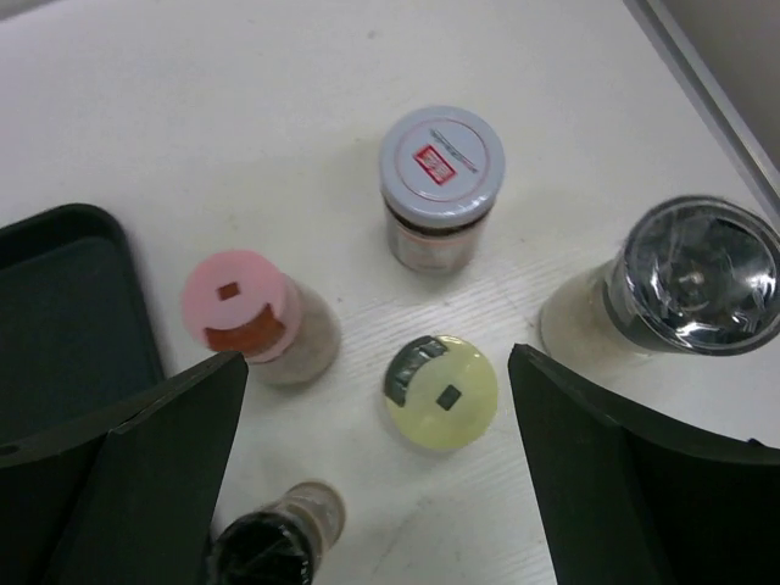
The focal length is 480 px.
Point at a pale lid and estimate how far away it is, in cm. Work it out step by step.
Position in the image: (443, 163)
Edges: (380, 167), (503, 167)
Size in the image = 503 - 380 = 123 px
Physical size ≈ 5.9 cm
Distance from the camera = focal length · physical size / size in the image = 480 · 5.9 / 123 = 23.0 cm
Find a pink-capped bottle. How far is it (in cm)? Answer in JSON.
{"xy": [245, 307], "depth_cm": 20.5}
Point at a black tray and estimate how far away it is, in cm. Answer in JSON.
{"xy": [77, 341], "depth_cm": 31.4}
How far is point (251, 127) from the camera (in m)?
0.348
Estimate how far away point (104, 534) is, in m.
0.077
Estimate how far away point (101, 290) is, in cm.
32.2
